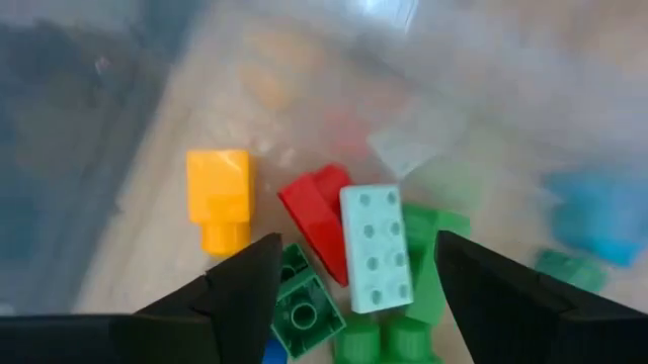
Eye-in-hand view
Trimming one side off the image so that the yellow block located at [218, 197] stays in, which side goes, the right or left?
right
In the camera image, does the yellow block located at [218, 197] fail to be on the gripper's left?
no
